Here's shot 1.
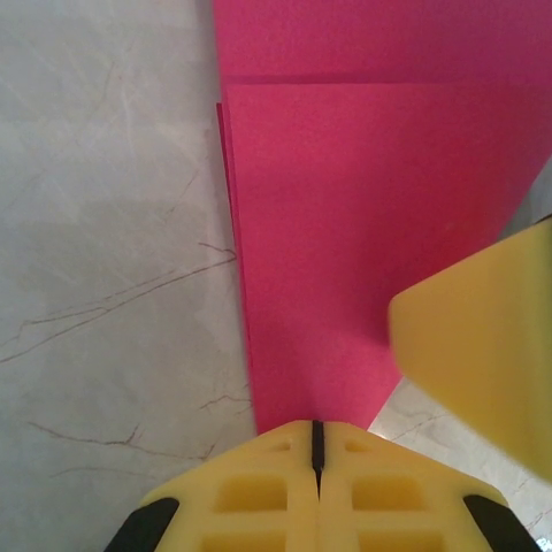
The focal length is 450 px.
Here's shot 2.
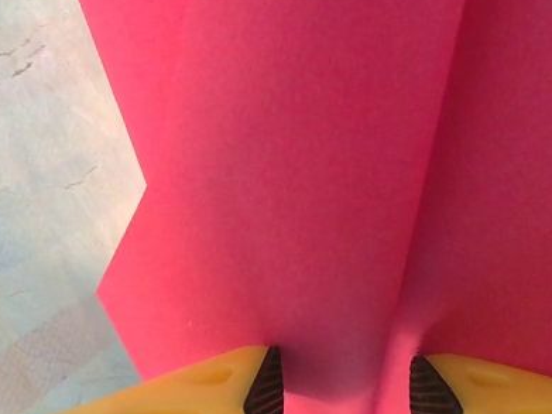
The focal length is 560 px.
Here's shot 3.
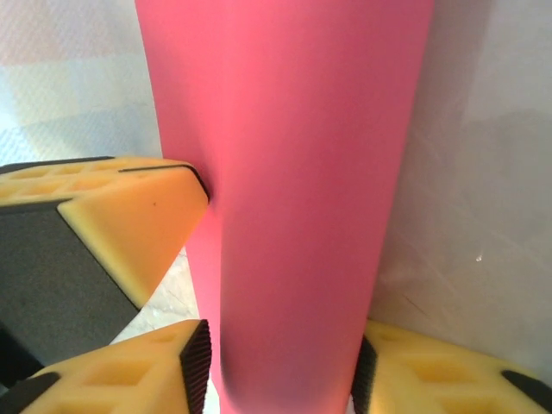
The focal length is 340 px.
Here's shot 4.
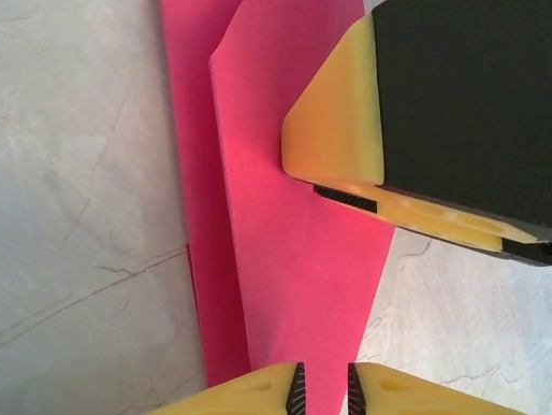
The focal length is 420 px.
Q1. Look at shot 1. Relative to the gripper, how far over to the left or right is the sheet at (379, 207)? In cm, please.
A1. right 1.3 centimetres

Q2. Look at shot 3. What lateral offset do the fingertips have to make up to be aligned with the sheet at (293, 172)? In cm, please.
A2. right 0.2 centimetres

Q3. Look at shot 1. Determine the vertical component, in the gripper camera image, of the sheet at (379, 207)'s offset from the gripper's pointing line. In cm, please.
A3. up 4.4 centimetres

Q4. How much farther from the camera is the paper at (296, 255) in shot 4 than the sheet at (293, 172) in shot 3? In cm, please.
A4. 6.0 centimetres

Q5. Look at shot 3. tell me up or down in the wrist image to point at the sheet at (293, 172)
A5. up

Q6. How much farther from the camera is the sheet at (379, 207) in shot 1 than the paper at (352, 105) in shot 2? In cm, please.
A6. 2.2 centimetres

